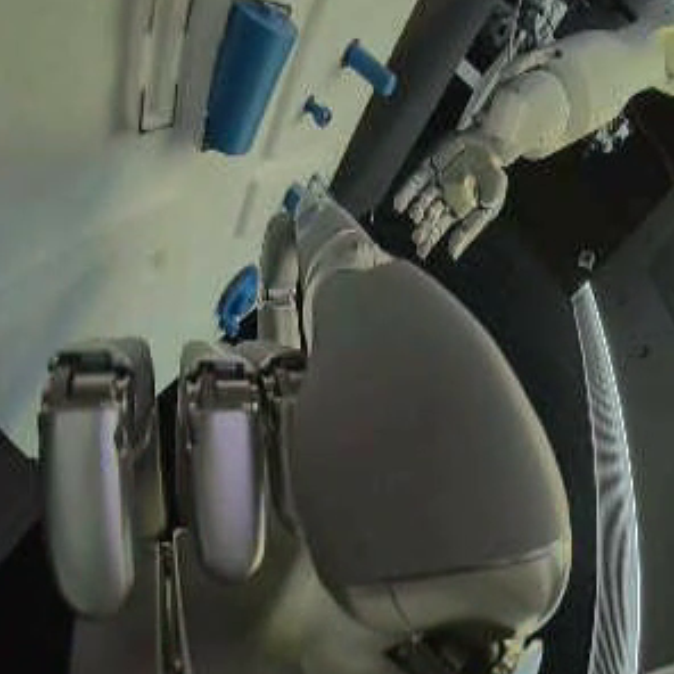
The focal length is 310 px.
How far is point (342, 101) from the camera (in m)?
0.29
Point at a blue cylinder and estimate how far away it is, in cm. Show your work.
Location: (358, 60)
Edge pixels: (346, 49), (393, 92)
Apparent size = √((393 − 346)² + (92 − 49)²) = 64 px
Actual size ≈ 4.6 cm
Distance = focal length × actual size ÷ apparent size = 310 × 4.6 ÷ 64 = 22.3 cm
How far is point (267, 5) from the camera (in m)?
0.12
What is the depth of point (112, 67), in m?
0.09
